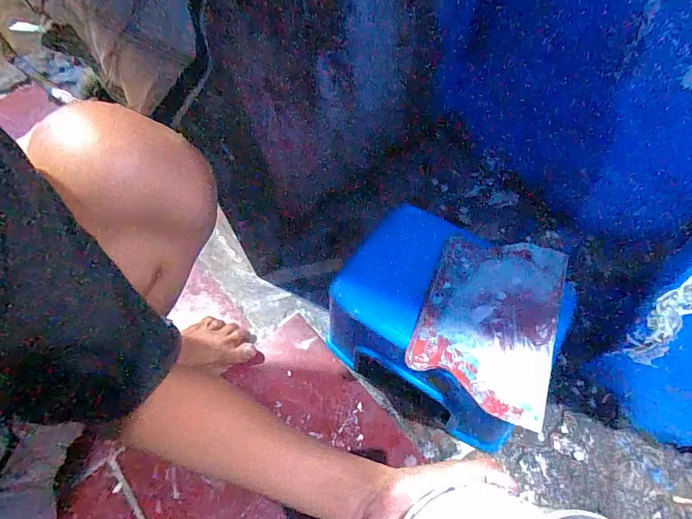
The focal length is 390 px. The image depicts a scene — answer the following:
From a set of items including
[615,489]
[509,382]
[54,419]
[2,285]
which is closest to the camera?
[2,285]

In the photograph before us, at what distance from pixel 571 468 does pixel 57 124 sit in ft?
2.066

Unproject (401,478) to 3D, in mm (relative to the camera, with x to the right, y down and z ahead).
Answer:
(46, 179, 316)

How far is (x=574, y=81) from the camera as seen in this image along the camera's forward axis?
47.3 cm

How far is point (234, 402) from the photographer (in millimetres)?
352

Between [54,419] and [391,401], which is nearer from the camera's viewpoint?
[54,419]

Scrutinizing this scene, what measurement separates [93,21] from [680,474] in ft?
2.532

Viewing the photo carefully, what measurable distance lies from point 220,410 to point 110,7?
309mm

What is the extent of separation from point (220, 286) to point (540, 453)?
0.538 m

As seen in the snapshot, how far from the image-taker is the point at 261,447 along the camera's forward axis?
339 millimetres

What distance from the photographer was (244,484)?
0.337 meters

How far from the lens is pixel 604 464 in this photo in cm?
46.9

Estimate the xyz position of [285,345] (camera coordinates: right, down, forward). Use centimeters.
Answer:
(-8.7, 12.8, 59.6)

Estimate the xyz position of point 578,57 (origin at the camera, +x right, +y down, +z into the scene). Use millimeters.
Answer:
(283, -246, 446)

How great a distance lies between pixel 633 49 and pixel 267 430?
567 mm

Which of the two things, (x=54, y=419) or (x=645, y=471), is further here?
(x=645, y=471)

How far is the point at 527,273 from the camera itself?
1.464 ft

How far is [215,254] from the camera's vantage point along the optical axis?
27.41 inches

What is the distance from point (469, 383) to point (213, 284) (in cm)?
45.6

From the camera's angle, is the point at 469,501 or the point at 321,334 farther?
the point at 321,334

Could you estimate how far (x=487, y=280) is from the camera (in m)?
0.446

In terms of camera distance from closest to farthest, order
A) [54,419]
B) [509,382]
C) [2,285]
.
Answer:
[2,285] < [54,419] < [509,382]

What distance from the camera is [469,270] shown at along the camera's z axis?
1.497ft
